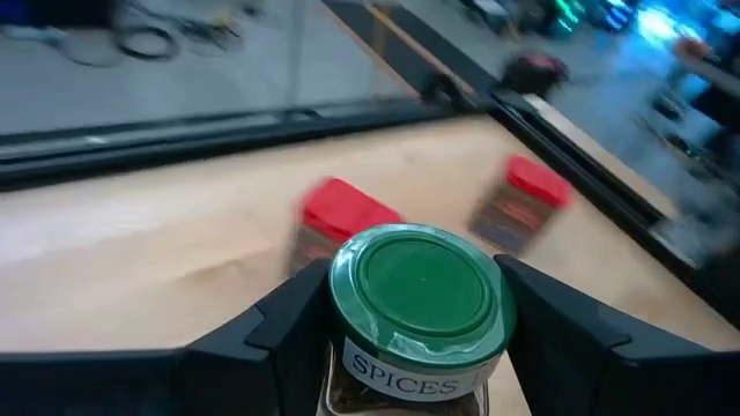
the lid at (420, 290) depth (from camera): 3.3 inches
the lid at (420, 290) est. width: 1.7 inches
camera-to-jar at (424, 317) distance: 3.1 inches
